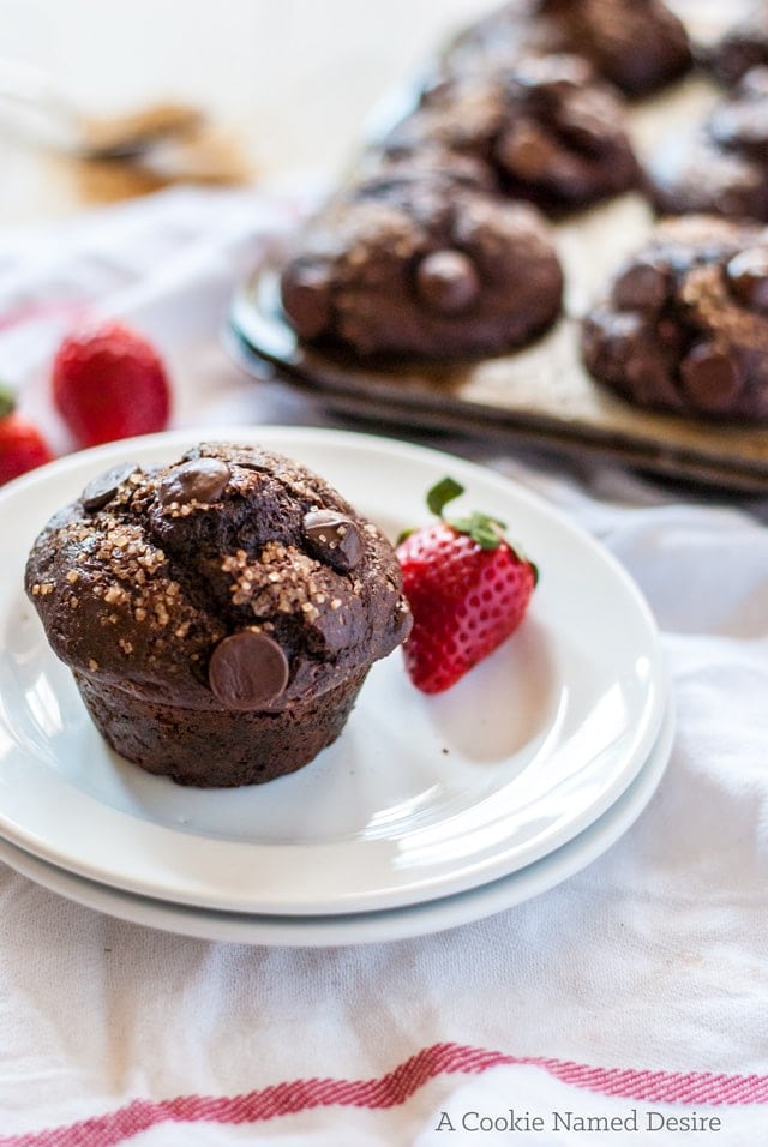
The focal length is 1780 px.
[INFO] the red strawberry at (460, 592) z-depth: 410 mm
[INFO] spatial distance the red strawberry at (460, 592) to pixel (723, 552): 103 mm
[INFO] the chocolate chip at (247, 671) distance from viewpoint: 357 mm
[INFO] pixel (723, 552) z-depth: 480 mm
